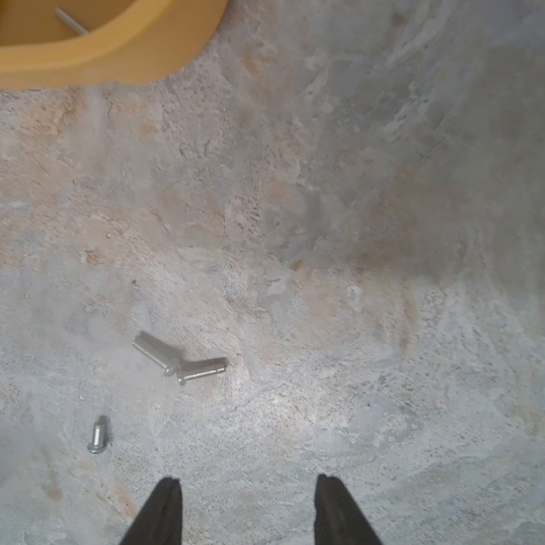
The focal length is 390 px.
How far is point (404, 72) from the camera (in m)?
0.150
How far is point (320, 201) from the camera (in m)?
0.164
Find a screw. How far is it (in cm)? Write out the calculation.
Pixel: (204, 368)
Opposite edges: (177, 376), (226, 361)
Size in pixels = sqrt((226 - 177)**2 + (376 - 361)**2) = 51 px
Actual size ~ 2.4 cm
Depth = focal length * actual size / size in pixels = 390 * 2.4 / 51 = 18.4 cm
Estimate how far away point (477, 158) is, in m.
0.152
